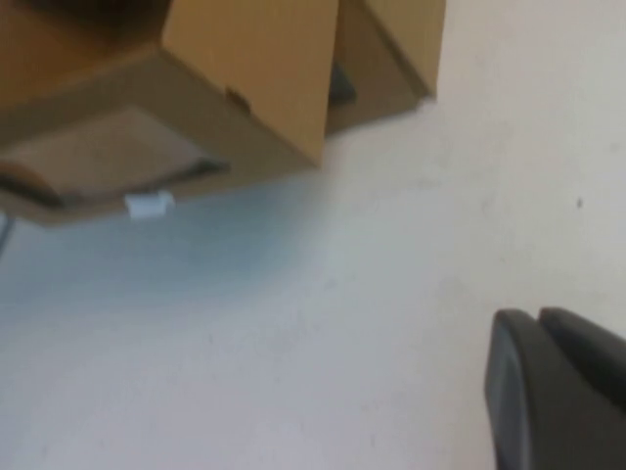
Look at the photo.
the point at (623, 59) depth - 16 in
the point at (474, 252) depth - 15 in
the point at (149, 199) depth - 16 in
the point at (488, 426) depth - 13 in
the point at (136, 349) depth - 21 in
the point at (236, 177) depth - 15 in
